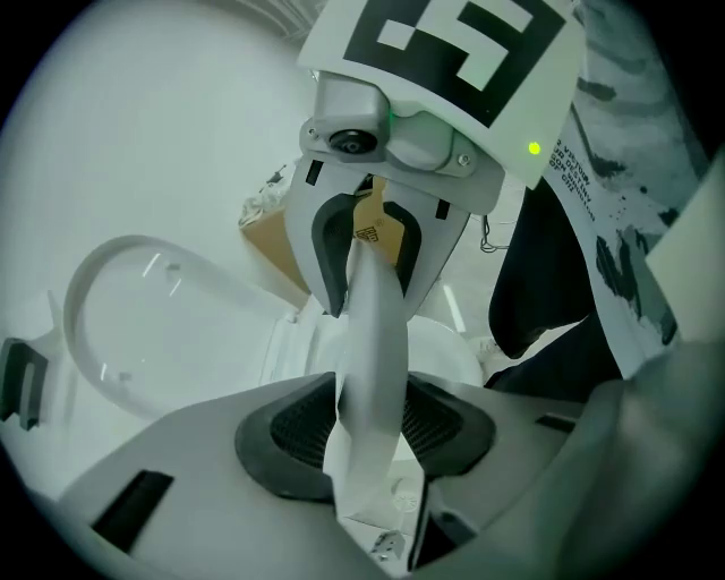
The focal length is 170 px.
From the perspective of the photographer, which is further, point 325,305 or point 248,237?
point 248,237

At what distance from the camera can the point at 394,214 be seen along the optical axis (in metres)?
0.09

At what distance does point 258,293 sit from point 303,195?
0.42 metres

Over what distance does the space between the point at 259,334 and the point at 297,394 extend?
46.2cm

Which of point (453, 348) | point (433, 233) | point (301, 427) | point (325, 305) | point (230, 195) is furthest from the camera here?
point (230, 195)

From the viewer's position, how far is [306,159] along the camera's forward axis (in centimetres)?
7.5

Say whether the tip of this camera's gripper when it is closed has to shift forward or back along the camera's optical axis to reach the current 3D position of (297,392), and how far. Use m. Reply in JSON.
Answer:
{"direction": "back", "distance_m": 0.044}

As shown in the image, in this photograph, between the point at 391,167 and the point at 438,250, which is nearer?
the point at 391,167

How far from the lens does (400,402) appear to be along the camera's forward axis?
74 mm

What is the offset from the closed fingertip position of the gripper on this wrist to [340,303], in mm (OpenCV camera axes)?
(-25, -43, 18)

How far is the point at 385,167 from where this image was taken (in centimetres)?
6.9

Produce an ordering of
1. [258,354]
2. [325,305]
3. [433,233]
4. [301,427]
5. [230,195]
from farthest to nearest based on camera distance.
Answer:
[230,195]
[258,354]
[325,305]
[433,233]
[301,427]

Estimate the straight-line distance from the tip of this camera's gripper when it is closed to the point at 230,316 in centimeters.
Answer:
43.2

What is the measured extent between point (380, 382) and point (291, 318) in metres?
0.48

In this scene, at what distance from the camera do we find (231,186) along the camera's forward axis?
602 millimetres

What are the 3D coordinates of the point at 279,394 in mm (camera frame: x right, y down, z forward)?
(-35, 44, 61)

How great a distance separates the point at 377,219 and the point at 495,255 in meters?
0.79

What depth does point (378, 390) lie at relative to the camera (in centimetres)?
7.3

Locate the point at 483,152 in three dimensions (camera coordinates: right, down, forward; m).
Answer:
(0.051, -0.058, 0.052)

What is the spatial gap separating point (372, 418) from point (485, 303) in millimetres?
930

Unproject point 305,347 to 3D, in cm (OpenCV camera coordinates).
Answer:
(-16.1, 16.2, 44.8)

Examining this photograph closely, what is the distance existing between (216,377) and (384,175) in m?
0.49

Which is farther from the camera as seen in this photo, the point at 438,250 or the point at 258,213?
the point at 258,213

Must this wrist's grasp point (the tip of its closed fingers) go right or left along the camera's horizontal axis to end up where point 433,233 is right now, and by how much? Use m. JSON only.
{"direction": "right", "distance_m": 0.029}

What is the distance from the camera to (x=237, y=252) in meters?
0.62

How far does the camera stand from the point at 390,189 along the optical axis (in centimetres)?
7.8

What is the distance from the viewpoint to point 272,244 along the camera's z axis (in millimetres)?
702
